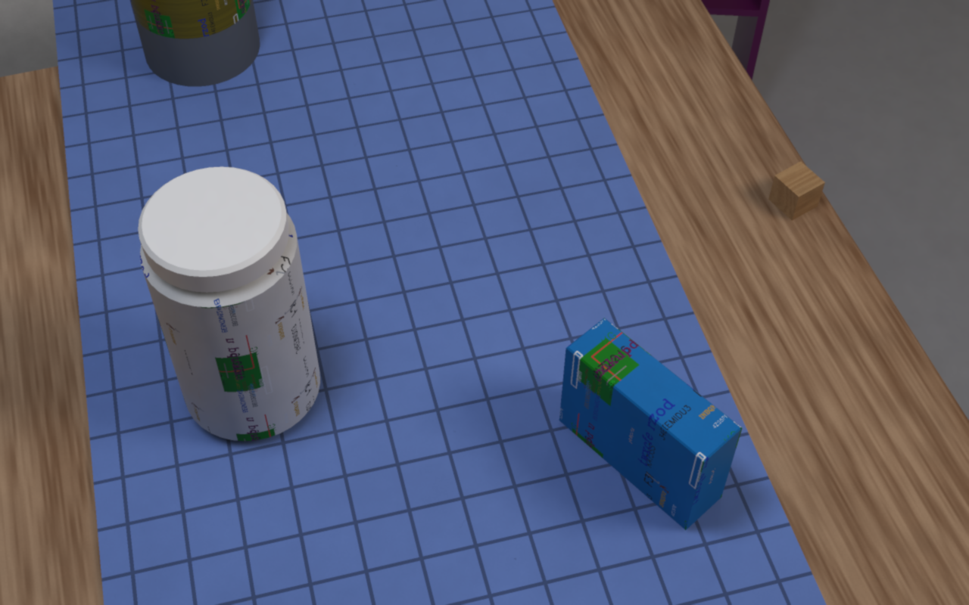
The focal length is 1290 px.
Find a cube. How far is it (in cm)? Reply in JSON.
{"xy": [796, 190], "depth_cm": 75.7}
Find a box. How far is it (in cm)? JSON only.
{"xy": [647, 423], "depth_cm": 60.7}
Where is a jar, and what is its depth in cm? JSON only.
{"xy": [231, 301], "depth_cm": 57.5}
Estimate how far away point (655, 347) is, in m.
0.709
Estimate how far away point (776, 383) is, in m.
0.698
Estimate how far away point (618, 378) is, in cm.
61.5
